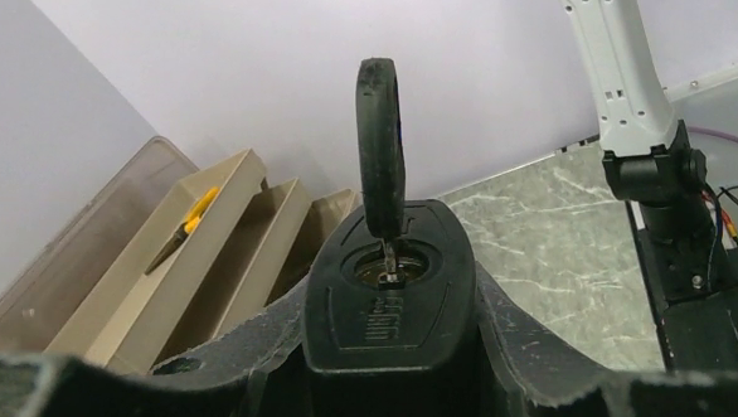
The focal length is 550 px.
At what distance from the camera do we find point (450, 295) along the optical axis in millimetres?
92

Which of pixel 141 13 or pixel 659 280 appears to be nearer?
pixel 659 280

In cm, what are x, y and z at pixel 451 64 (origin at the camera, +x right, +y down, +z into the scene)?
(12.7, -21.8, 81.5)

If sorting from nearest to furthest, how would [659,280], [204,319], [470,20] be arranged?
[659,280] → [204,319] → [470,20]

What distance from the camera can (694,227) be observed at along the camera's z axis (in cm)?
53.0

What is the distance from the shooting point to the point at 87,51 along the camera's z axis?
0.929 metres

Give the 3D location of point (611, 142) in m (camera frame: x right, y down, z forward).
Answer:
(0.230, -0.062, 0.492)

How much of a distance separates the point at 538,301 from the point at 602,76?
28.7 centimetres

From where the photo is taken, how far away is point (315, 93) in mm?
896

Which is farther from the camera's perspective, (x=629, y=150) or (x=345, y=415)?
(x=629, y=150)

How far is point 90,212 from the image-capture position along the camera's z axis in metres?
0.830

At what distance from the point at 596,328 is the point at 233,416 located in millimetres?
568

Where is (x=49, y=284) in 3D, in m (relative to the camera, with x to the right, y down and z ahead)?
(-0.411, 0.098, 0.754)

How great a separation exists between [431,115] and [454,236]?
0.792m

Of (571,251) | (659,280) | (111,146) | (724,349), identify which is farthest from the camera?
(111,146)

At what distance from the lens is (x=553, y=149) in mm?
875

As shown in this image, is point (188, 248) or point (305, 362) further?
point (188, 248)

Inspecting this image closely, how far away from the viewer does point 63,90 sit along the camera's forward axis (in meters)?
0.891

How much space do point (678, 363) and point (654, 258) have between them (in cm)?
12.5

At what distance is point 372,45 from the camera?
822 millimetres

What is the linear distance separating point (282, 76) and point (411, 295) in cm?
83.9

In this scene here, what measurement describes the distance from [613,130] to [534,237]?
0.839 feet

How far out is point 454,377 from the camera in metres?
0.080
